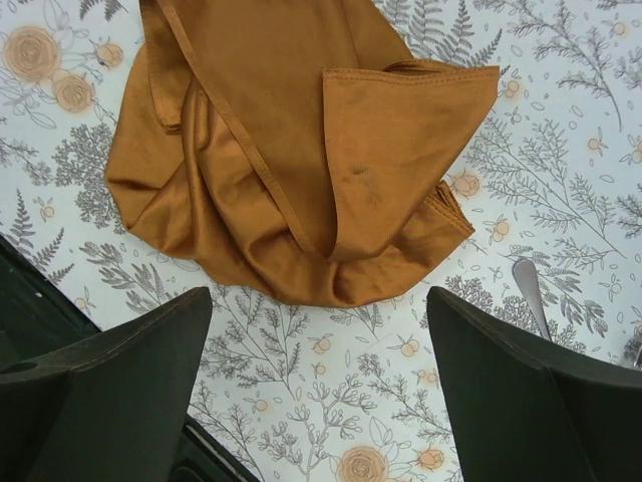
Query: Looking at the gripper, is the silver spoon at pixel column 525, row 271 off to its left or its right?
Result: right
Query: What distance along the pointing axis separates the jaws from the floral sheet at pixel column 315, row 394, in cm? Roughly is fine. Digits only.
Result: 3
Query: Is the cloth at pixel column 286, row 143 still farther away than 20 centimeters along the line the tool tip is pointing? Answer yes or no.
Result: No
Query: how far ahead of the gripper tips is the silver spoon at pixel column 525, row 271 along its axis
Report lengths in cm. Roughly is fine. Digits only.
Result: 10
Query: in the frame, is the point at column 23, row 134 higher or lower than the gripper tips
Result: Higher
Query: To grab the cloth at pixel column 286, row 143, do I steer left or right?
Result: left
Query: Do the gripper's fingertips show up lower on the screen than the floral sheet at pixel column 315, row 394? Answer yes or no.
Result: No
